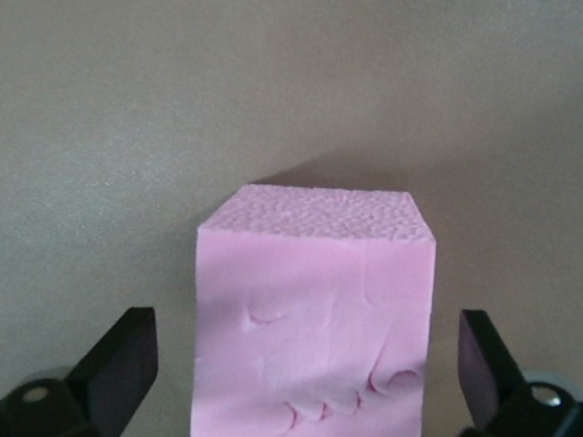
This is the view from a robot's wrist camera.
Lining my fingers up with the pink foam cube at pixel (313, 331) takes a sideways move of 0.4 cm right.
According to the wrist camera, the pink foam cube at pixel (313, 331) sits relative to the claw's center line at 1.8 cm up.
From the viewpoint of this photo, the pink foam cube at pixel (313, 331) is 13.0 cm away.
